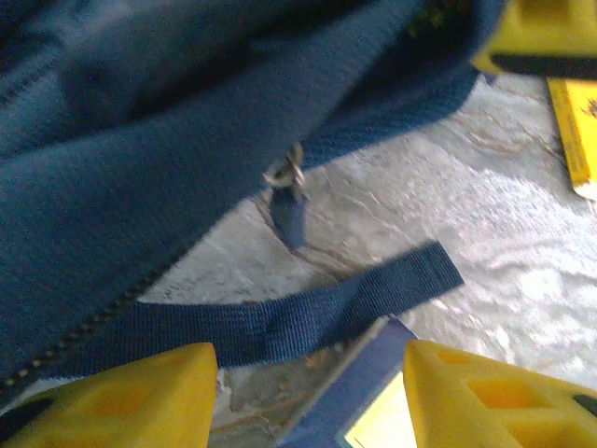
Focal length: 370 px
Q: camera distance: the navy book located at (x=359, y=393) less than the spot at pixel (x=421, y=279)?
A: yes
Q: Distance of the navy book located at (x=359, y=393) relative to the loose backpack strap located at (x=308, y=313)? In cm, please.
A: I get 3.6 centimetres.
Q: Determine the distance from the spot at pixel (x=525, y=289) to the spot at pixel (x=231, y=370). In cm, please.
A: They're about 14.5 centimetres apart.
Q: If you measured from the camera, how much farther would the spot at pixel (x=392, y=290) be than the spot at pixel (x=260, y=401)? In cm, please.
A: Close to 2.8 centimetres.
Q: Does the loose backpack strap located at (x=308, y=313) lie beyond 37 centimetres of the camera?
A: no
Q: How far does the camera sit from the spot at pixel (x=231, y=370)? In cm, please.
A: Looks like 14.1 centimetres.
